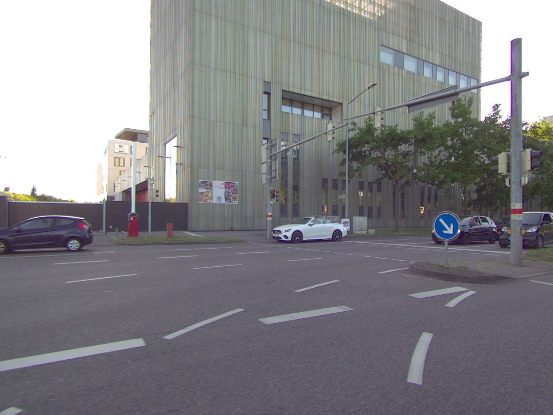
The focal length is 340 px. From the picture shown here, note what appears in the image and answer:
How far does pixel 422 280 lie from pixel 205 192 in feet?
71.3

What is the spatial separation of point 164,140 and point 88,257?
81.2ft

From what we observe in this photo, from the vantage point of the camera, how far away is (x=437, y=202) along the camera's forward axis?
42729 millimetres

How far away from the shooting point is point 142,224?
2505cm

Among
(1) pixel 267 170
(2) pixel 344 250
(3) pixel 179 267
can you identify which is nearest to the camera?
(3) pixel 179 267

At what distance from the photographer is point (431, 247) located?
14.5m

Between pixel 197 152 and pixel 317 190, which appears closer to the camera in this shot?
pixel 197 152

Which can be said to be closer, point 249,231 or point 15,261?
point 15,261

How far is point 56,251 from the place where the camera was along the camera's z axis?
12.7 m

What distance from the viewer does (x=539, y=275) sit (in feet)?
26.5

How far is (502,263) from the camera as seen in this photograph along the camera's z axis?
31.6 feet

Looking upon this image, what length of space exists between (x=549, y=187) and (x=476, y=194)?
23.1 feet

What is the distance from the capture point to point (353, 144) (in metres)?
27.0

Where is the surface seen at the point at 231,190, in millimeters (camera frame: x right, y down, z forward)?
(-3758, -1342, 28239)

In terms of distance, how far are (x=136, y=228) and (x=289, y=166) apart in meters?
15.4

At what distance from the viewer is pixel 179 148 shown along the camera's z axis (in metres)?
28.7

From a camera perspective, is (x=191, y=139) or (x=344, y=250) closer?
(x=344, y=250)

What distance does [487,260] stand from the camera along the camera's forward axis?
9.95m

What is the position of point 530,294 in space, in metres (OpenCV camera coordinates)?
(4.60, 1.52, 6.22)

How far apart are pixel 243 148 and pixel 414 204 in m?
22.7

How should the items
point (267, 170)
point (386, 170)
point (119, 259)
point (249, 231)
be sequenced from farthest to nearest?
point (386, 170) > point (249, 231) > point (267, 170) > point (119, 259)

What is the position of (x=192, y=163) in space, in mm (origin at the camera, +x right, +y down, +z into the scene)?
(-6568, -3348, 26612)

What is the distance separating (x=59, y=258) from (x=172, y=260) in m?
3.83
